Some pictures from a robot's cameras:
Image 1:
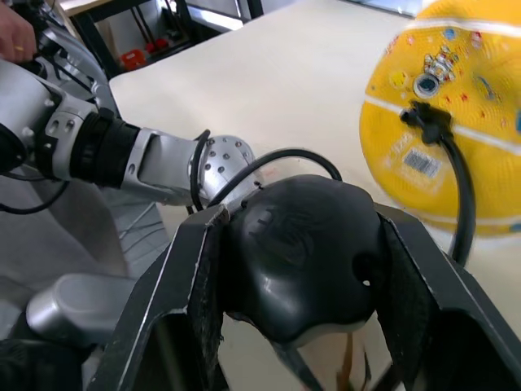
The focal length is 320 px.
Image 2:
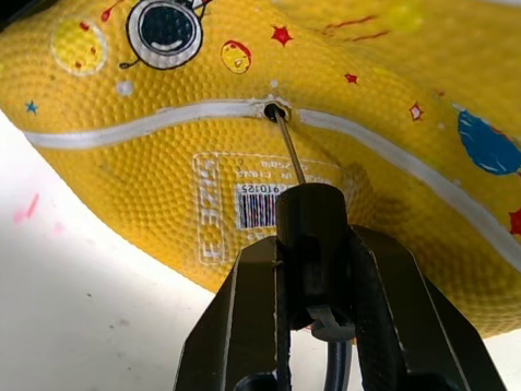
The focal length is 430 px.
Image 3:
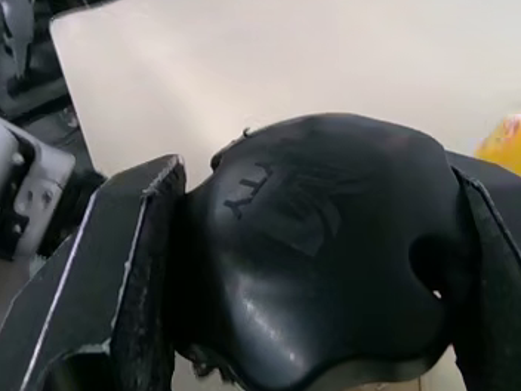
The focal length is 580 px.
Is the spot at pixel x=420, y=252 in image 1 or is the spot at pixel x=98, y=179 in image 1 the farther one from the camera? spot at pixel x=98, y=179 in image 1
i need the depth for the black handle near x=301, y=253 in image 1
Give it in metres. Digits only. 0.070
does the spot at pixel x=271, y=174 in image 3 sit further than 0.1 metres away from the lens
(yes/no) no
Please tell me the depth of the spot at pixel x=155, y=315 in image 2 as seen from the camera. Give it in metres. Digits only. 0.201
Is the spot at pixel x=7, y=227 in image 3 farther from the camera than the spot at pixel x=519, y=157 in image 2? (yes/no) yes
